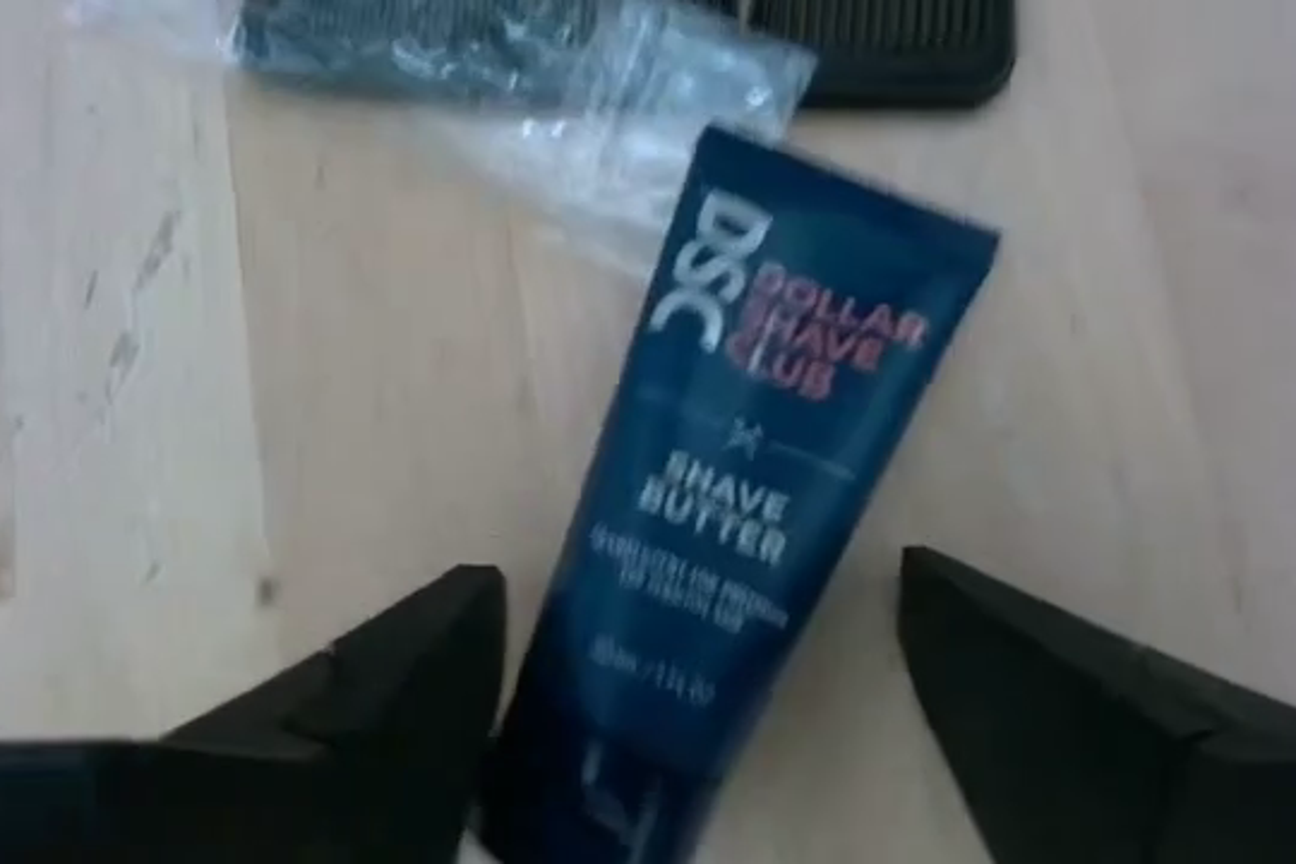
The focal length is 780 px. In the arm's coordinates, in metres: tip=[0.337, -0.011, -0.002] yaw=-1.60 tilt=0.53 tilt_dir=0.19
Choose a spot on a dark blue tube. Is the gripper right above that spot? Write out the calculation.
Dark blue tube: at (740, 507)
Where the gripper would land: (697, 576)
Error right in the image ≈ 0.006 m
Error up in the image ≈ 0.008 m
Image right, in the arm's axes = (cos(yaw), sin(yaw)) = (cos(-1.60), sin(-1.60)) = (-0.029, -1.000)
Image up, in the arm's axes = (-sin(yaw), cos(yaw)) = (1.000, -0.029)
Move = error right * image right + error up * image up = 0.006 * (-0.029, -1.000) + 0.008 * (1.000, -0.029) = (0.008, -0.006) m
Goal = tip + move = (0.337, -0.011) + (0.008, -0.006) = (0.345, -0.017) m
Length of the move = sqrt(0.008^2 + (-0.006)^2) = 0.010 m
Lined up (within 0.02 m)? 0.010 < 0.02, so yes
